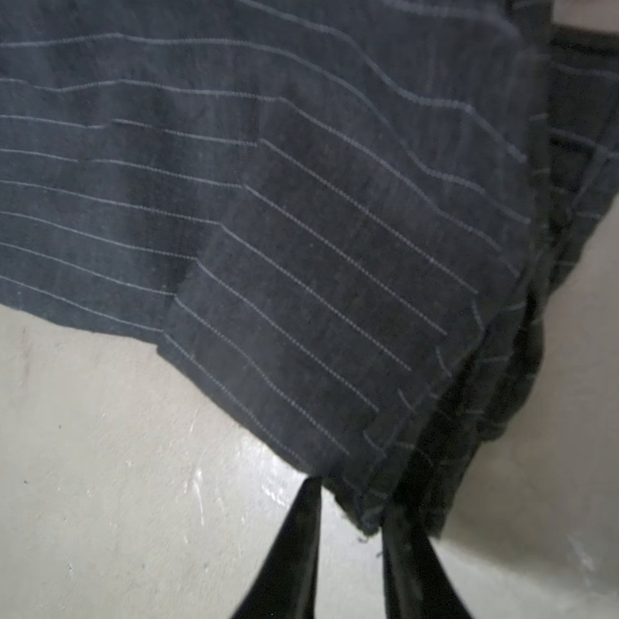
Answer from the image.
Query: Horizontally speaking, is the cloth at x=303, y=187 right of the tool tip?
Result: nope
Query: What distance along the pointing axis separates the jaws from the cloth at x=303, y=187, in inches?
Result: It's 1.5 in.
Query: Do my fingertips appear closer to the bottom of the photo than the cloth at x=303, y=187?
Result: Yep.
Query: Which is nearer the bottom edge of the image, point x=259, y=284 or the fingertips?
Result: The fingertips are closer to the bottom edge than point x=259, y=284.
